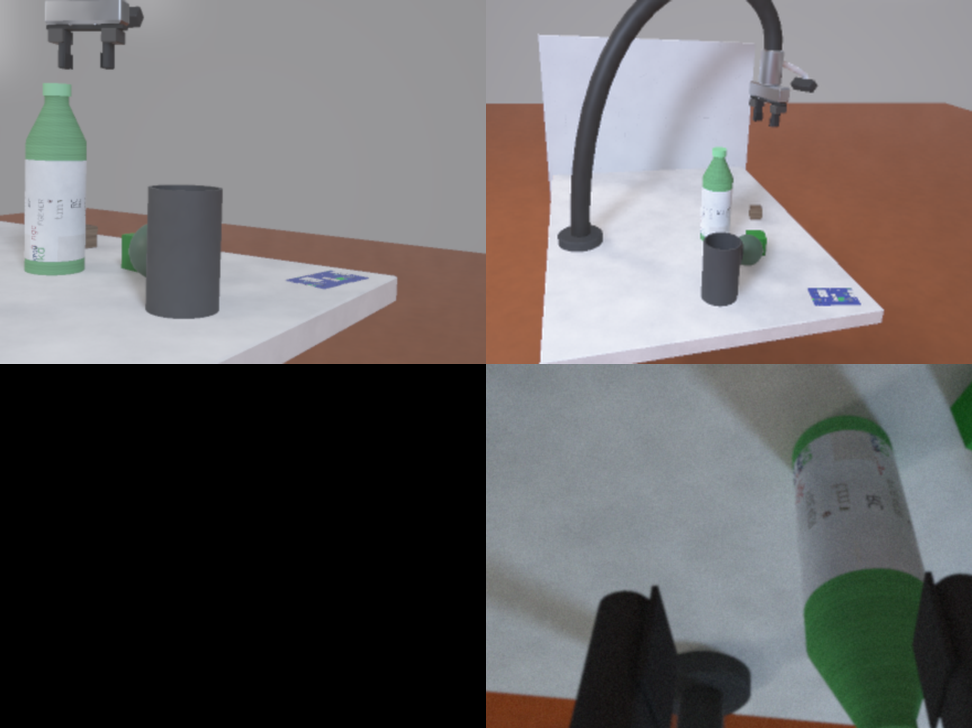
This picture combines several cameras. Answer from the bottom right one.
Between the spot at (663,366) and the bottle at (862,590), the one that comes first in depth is the bottle at (862,590).
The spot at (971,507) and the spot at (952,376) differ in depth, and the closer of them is the spot at (952,376).
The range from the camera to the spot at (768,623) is fifty-two centimetres.
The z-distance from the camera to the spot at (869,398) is thirty-five centimetres.
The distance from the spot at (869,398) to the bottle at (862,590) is fourteen centimetres.
